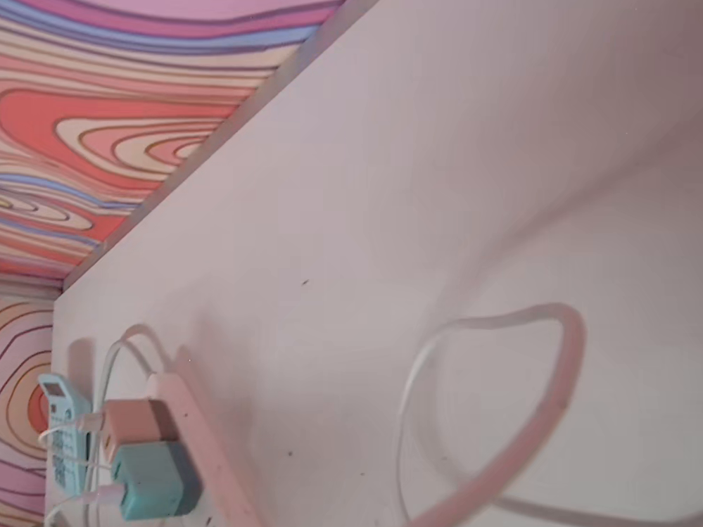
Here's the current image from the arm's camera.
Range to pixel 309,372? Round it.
From where the picture was taken, pixel 309,372 is about 11 in away.
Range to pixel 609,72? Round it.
From where the picture was taken, pixel 609,72 is about 8 in away.
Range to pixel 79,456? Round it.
From where the picture was taken, pixel 79,456 is about 19 in away.
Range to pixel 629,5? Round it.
From where the picture was taken, pixel 629,5 is about 8 in away.
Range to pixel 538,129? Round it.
From where the picture was taken, pixel 538,129 is about 8 in away.
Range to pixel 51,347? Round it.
From where the picture was taken, pixel 51,347 is about 27 in away.
